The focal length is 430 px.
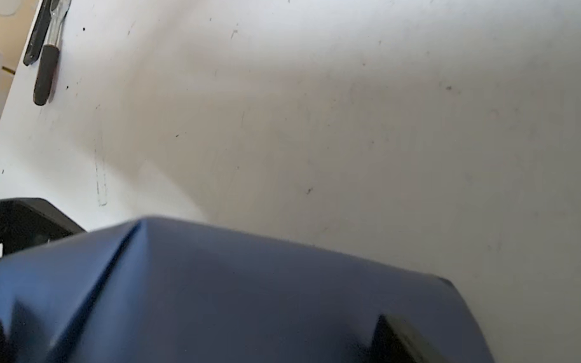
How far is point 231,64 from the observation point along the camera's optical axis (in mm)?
252

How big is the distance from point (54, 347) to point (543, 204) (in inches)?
5.72

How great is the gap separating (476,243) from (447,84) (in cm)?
5.5

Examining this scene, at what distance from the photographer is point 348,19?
0.680 feet

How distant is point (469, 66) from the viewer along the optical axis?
174 millimetres

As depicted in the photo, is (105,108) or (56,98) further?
(56,98)

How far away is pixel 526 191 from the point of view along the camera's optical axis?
16.0 cm

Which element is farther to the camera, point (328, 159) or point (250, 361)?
point (328, 159)

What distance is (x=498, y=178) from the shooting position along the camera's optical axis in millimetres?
165

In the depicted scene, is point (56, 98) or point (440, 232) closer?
point (440, 232)

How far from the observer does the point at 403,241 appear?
181mm

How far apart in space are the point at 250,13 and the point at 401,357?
19.9cm

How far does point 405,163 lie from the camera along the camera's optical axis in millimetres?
183

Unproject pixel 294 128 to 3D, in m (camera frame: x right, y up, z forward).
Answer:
(0.001, 0.026, 0.217)

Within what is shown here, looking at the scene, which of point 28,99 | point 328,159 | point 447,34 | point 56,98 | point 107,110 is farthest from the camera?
point 28,99

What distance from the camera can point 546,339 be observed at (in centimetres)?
15.4

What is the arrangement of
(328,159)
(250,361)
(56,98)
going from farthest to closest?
(56,98)
(328,159)
(250,361)

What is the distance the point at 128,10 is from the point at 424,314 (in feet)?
1.052

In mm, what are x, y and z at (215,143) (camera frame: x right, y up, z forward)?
(-44, 21, 249)

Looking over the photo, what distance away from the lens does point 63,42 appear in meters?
0.429

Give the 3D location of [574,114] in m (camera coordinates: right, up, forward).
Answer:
(0.086, 0.022, 0.155)

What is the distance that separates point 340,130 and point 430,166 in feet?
0.134

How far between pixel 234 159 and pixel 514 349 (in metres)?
0.137
